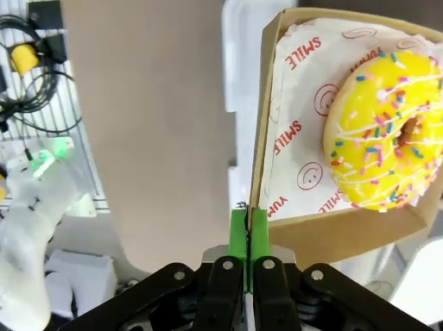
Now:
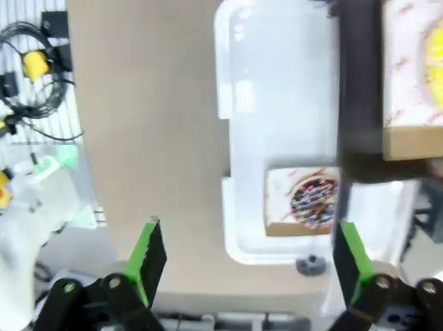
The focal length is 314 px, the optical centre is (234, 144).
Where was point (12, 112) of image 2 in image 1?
[1, 108]
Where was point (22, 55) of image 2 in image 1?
[9, 50]
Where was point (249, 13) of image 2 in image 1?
[254, 7]
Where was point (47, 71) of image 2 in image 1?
[37, 65]
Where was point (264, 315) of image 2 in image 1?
hidden
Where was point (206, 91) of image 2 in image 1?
[212, 84]
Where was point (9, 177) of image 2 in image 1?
[4, 175]
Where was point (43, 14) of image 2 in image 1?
[29, 5]
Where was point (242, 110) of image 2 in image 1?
[249, 104]
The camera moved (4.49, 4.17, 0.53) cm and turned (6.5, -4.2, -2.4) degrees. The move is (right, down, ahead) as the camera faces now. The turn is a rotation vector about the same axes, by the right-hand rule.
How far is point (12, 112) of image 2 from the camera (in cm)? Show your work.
Same point in image 1: (1, 108)
Lens distortion: too large to triangulate
Estimated depth ≈ 63.2 cm
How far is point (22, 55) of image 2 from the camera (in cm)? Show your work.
Same point in image 1: (9, 50)
Lens distortion: too large to triangulate
Estimated depth ≈ 58.0 cm
